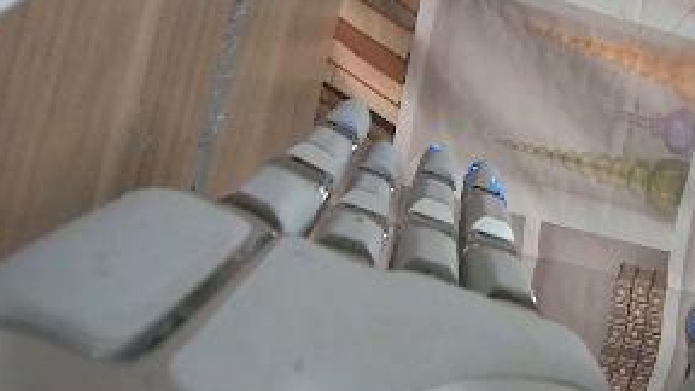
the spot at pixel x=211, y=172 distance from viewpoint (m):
0.31
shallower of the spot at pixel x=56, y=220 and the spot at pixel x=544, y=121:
spot at pixel x=56, y=220
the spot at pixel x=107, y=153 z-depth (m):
0.21
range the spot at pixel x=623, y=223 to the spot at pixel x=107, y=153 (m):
0.48
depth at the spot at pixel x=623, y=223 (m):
0.52
